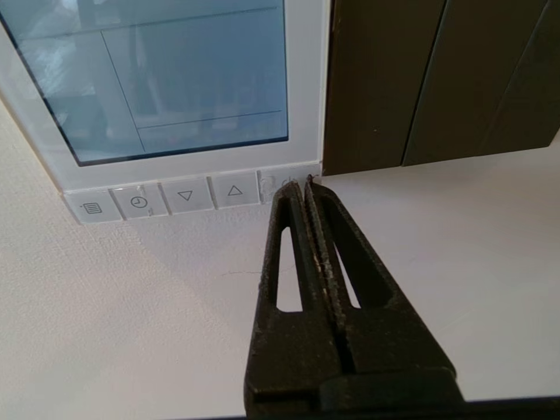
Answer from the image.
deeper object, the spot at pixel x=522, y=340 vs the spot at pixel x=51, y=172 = the spot at pixel x=522, y=340
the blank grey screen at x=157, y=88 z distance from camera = 10.0 centimeters
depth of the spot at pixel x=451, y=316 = 23.7 centimeters
